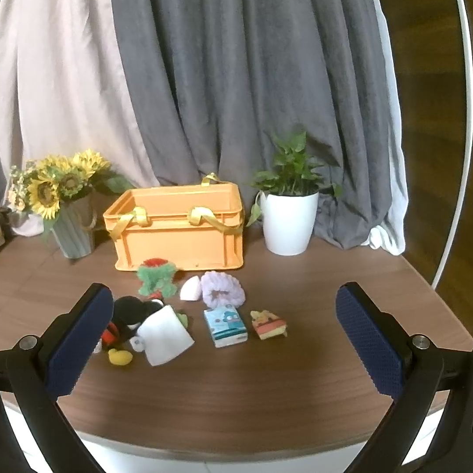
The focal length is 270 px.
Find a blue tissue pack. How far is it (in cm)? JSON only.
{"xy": [225, 326], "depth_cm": 38.8}
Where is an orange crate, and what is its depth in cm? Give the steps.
Pixel: (178, 234)
Opposite edges: (106, 229), (244, 224)
Apparent size = √((244 − 106)² + (229 − 224)²) = 138 px
Actual size ≈ 28.6 cm
Distance = focal length × actual size / apparent size = 270 × 28.6 / 138 = 56.0 cm
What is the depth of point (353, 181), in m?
0.577
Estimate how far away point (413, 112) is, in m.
0.481
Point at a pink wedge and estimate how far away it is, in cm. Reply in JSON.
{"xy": [191, 289], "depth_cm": 47.5}
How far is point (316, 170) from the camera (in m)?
0.671
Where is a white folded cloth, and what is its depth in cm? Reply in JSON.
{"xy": [167, 335], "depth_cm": 37.5}
